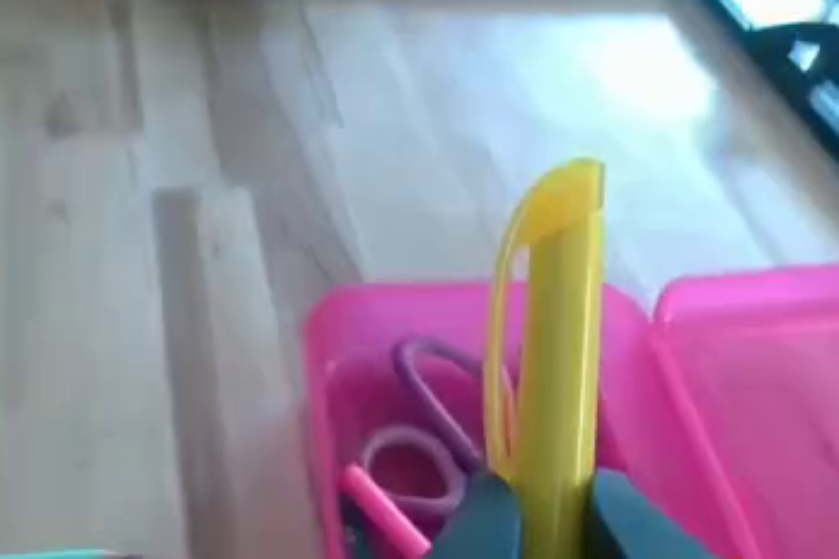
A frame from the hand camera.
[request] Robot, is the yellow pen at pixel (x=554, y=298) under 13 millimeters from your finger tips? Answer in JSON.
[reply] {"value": false}
